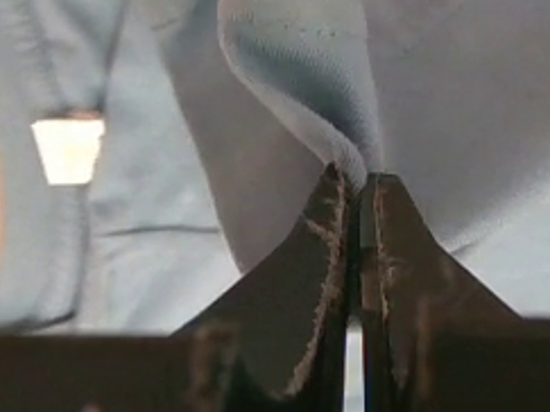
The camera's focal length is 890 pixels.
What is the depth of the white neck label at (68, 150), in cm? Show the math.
Physical size ≈ 1.9 cm
Endpoints: (37, 150), (98, 150)
Size in pixels = 98 - 37 = 61 px
Distance from the camera = focal length · physical size / size in pixels = 890 · 1.9 / 61 = 27.7 cm
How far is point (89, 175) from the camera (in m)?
0.286
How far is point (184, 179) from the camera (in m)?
0.289
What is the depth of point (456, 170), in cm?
23.9
